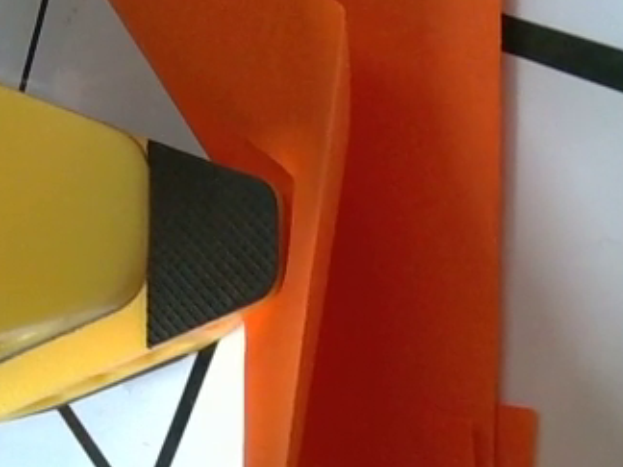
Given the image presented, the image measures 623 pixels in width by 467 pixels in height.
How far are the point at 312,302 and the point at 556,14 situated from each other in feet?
0.145

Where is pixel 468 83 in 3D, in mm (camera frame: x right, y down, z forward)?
(19, -18, 95)

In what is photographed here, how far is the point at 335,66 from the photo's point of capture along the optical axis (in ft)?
0.333

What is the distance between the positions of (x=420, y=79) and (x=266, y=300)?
3.5cm

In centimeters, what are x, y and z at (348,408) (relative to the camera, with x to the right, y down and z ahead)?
(0.5, 2.3, 9.9)

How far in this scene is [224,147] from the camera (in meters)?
0.123

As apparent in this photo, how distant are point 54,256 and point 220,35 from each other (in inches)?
2.58

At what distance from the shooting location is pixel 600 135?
0.084 metres

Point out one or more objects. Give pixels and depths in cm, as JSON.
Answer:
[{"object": "paper", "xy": [406, 214], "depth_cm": 9.7}]

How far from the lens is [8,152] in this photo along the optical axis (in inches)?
2.39

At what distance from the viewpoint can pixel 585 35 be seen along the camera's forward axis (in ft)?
0.285

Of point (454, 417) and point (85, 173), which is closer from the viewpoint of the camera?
point (85, 173)

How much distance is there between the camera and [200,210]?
0.092 m

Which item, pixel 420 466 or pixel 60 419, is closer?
pixel 420 466

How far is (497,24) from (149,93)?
7.7 centimetres

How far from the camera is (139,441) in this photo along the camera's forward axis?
0.140 m

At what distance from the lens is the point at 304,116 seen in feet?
0.349
